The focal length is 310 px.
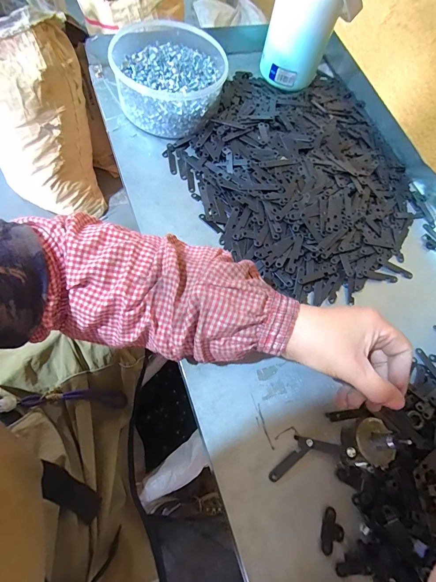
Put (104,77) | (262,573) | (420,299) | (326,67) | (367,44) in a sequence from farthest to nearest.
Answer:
(367,44)
(326,67)
(104,77)
(420,299)
(262,573)

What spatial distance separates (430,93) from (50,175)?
1.413 m

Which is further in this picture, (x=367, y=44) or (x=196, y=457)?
(x=367, y=44)

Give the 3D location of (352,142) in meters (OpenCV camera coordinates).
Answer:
(0.195, -0.215, 0.451)

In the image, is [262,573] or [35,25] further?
[35,25]

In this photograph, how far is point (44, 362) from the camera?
1.464 feet

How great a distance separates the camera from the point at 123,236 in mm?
280

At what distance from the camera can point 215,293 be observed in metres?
0.254

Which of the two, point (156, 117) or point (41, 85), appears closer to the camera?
point (156, 117)

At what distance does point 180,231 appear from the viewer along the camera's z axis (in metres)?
0.375

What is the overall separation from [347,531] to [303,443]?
7.7 centimetres

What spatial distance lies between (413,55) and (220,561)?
1.589m

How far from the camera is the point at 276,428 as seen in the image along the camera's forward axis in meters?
0.304

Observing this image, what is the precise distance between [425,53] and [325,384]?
135.9cm

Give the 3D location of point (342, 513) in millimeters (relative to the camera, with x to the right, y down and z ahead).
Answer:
(112, 200, 280)

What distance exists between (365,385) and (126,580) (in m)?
0.401

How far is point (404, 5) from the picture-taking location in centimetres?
112.8

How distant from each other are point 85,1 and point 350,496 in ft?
4.739

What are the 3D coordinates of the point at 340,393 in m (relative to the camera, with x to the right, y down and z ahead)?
(0.126, 0.106, 0.322)

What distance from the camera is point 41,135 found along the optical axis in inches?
39.55

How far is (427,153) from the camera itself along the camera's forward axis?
1207mm

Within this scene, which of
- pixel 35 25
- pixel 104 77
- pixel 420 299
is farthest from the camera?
pixel 35 25

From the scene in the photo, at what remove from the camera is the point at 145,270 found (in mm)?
269
